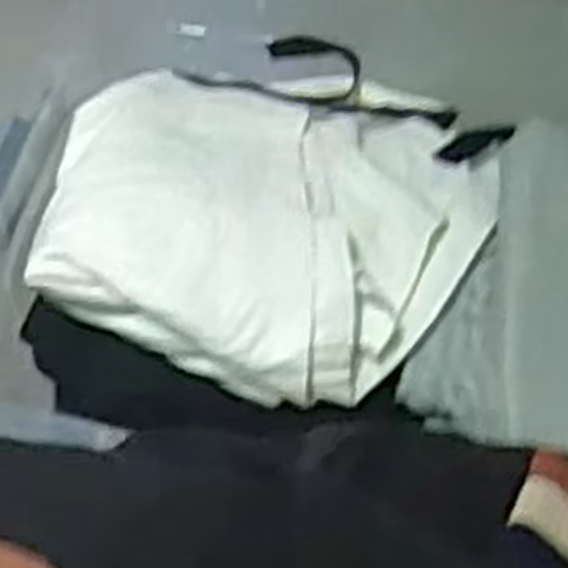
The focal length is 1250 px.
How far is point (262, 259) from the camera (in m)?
0.78
